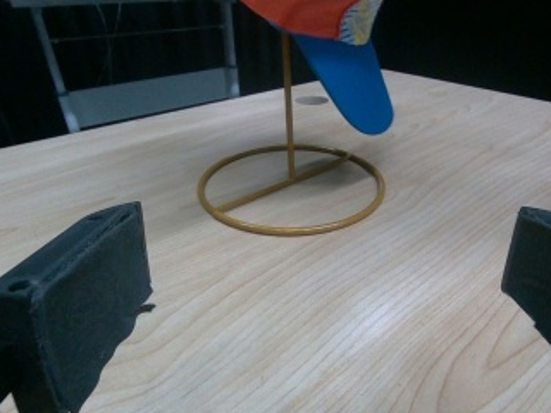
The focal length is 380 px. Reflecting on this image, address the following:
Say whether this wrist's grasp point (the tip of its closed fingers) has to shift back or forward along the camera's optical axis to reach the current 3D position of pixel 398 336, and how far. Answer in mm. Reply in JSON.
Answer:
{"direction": "forward", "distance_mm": 71}

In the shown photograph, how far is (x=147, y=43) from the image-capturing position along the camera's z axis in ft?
5.76

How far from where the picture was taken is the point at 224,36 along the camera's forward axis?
1.77 meters

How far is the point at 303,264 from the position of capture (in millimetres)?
236

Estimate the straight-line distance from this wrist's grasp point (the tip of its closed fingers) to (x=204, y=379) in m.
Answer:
0.10

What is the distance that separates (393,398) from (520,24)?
145.5cm

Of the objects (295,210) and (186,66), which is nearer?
(295,210)

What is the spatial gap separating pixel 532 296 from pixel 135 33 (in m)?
1.94

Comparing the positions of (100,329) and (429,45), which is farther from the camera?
(429,45)

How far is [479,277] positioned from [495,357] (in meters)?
0.06

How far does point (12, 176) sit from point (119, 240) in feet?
1.20

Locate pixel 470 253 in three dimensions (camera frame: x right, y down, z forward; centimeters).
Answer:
(12.7, 3.1, 23.6)

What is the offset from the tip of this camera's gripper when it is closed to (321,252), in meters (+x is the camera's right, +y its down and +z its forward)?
(0.016, 0.022, 0.132)

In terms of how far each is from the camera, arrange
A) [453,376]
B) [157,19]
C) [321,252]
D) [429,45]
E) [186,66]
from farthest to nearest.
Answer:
[186,66], [157,19], [429,45], [321,252], [453,376]

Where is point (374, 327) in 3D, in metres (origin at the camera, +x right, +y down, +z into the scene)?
(0.051, 0.062, 0.189)

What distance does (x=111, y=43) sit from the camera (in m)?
1.66

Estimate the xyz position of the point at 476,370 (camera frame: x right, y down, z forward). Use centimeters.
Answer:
(9.1, 7.5, 16.5)

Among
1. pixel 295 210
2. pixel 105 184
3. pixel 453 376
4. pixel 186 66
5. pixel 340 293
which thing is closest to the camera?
pixel 453 376

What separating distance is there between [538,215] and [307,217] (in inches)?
8.04

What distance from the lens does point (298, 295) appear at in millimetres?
212

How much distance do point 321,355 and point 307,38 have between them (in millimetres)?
205

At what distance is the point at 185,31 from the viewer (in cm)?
184.0

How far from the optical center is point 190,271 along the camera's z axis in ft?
0.77

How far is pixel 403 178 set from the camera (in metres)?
0.33

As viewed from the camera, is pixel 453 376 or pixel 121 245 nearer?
pixel 121 245

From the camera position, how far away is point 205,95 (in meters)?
1.89

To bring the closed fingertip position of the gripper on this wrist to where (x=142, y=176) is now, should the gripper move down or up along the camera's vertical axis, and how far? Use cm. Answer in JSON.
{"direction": "up", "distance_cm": 3.6}
